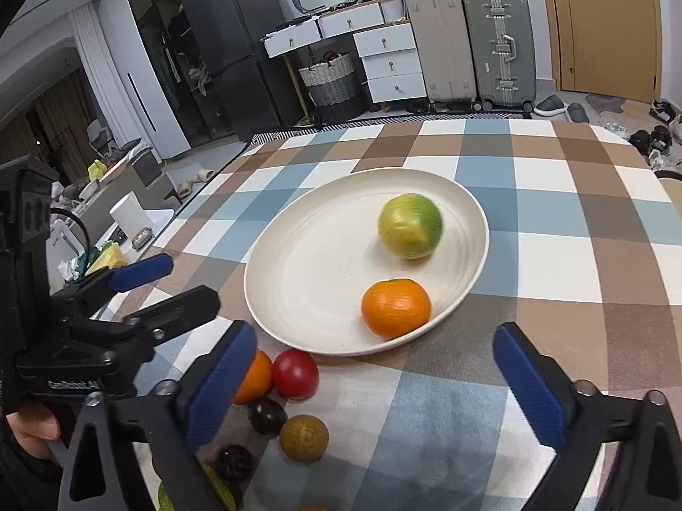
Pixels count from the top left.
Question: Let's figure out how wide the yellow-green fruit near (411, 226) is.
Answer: Around 4.7 cm, I'd say.

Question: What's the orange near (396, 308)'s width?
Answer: Best guess: 3.9 cm.

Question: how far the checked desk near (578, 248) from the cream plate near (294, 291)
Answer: It's about 23.3 cm.

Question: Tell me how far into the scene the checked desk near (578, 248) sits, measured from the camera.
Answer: It's roughly 19.4 cm from the lens.

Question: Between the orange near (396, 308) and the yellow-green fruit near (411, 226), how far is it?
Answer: Around 6.4 cm, point to point.

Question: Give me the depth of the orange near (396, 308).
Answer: Somewhere near 16.0 cm.

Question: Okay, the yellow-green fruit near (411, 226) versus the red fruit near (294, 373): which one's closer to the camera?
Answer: The red fruit, by the look of it.

